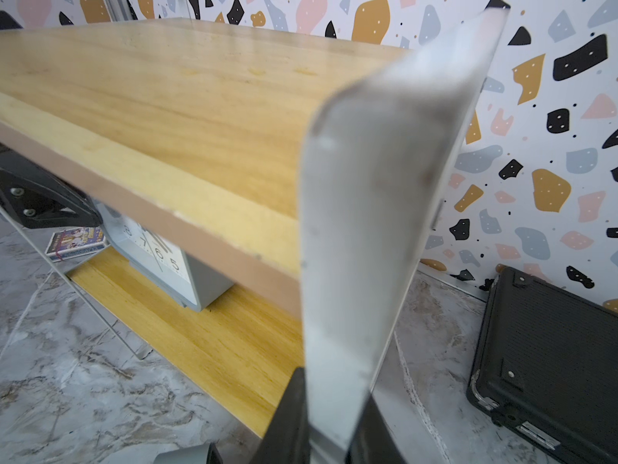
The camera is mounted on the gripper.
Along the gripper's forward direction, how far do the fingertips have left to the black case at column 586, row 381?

133 mm

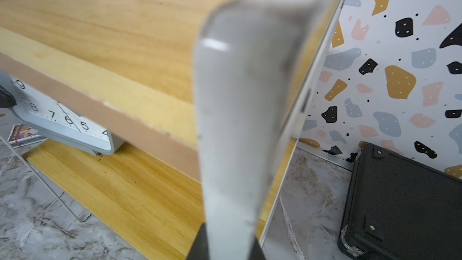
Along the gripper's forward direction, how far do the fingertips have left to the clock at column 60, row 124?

156 mm

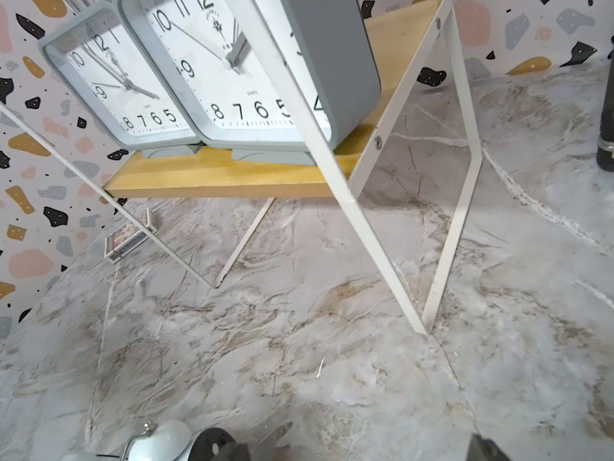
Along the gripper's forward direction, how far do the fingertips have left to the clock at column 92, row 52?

242 mm

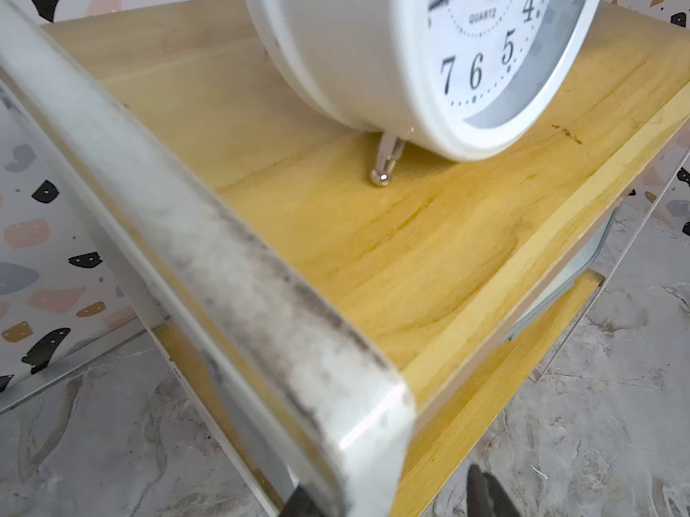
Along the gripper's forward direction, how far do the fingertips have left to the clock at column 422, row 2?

16 mm

